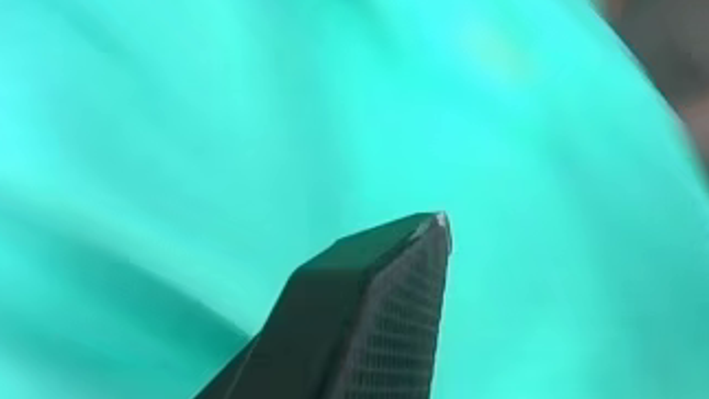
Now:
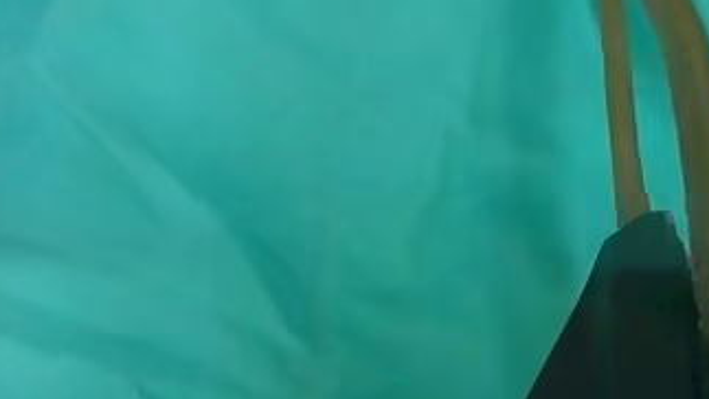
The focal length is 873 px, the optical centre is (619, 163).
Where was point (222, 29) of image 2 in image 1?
out of view
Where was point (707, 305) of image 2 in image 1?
on the gripper
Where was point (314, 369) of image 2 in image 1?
out of view
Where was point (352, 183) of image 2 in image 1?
out of view
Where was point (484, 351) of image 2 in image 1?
out of view
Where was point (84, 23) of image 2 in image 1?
out of view
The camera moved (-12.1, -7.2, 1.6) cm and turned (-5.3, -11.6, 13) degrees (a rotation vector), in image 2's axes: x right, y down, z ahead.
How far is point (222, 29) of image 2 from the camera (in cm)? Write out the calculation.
Match in image 1: out of view, so can't triangulate
Depth ≈ 18.3 cm
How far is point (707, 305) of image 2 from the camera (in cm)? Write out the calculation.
Match in image 1: it moves with the camera, so can't triangulate
Depth ≈ 7.5 cm
